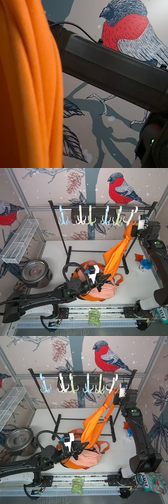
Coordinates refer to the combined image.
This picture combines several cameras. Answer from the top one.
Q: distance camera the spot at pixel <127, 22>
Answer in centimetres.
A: 59
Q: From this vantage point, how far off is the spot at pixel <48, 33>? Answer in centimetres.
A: 8
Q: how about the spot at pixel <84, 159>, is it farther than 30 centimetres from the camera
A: yes
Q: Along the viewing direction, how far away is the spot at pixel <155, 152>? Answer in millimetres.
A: 265
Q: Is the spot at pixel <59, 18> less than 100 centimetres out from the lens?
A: yes
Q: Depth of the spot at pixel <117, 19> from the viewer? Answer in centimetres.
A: 59
